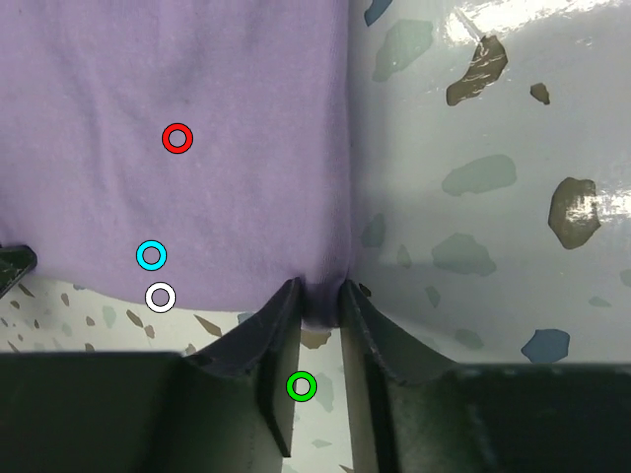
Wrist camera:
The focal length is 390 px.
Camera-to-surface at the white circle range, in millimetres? 187 mm.
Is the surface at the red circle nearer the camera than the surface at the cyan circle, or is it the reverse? The surface at the red circle.
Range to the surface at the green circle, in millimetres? 185 mm.
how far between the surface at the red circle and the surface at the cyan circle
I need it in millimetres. 59 mm.
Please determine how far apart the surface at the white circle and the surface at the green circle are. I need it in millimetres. 80 mm.
